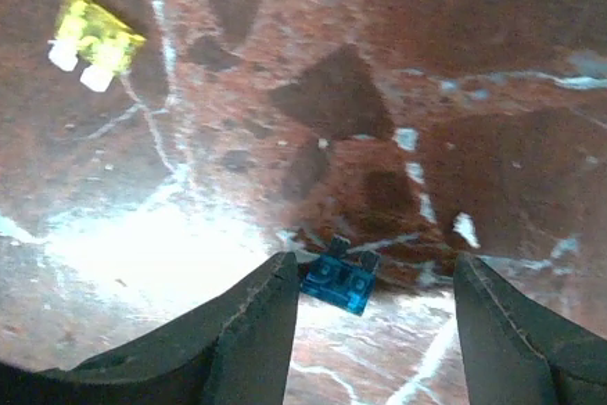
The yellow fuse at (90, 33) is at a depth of 132mm.
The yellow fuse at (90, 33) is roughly 20mm across.
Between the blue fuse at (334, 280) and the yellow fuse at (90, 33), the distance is 87mm.
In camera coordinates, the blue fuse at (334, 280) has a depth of 150mm.
